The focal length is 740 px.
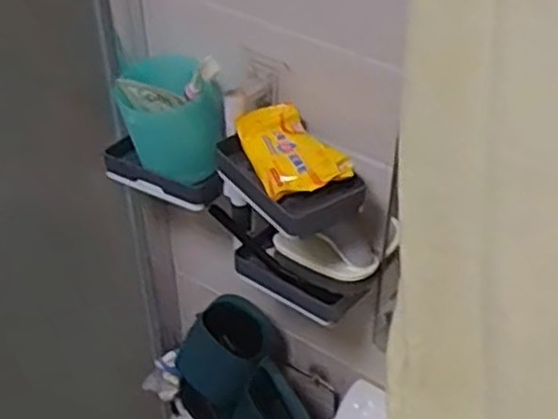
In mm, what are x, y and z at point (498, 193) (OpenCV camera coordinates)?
(171, -13, 565)

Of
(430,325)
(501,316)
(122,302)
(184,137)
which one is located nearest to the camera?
(501,316)

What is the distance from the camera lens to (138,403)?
1146 mm

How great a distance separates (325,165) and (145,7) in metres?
0.324

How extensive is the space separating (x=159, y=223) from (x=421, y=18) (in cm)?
49.1

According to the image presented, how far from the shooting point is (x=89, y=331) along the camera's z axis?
1.064 metres

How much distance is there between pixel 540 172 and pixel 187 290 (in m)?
0.575

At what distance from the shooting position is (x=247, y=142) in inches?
27.90

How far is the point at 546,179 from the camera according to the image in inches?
20.61

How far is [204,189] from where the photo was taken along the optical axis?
0.775 meters

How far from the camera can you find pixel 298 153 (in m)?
0.680

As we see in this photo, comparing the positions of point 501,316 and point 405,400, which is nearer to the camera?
point 501,316

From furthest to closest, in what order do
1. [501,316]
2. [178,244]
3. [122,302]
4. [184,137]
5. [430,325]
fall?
[122,302]
[178,244]
[184,137]
[430,325]
[501,316]

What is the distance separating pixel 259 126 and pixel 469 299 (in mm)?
258

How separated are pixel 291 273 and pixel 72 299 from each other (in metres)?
0.398

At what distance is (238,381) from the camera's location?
92.9 cm

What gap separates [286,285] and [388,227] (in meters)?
0.117

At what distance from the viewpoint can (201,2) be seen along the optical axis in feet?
2.894

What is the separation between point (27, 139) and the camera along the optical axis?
2.936ft

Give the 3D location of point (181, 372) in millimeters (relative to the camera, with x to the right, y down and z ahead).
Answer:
(-127, 215, 985)

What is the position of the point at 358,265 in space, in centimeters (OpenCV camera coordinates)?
(7.8, 5.5, 72.0)

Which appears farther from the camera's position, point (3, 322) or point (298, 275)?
point (3, 322)

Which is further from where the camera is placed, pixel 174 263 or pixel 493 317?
pixel 174 263
